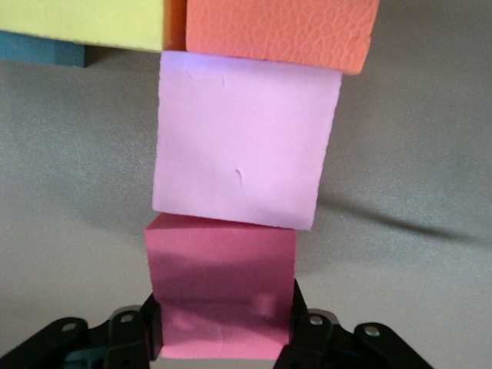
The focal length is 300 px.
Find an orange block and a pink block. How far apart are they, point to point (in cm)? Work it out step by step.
Orange block: pixel (313, 32), depth ≈ 9.4 cm
Pink block: pixel (244, 123), depth ≈ 10.6 cm
Difference across the image ≈ 3.4 cm
Depth difference = 10.6 − 9.4 = 1.2 cm
Total distance = √(difference across the image² + depth difference²) = √(3.4² + 1.2²) = 3.6 cm
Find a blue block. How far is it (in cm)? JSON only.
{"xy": [21, 48], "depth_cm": 11.6}
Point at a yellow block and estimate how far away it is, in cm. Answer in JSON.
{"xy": [141, 24], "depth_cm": 9.6}
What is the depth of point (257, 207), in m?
0.114
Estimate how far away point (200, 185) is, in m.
0.112
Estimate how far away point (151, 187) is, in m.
0.175
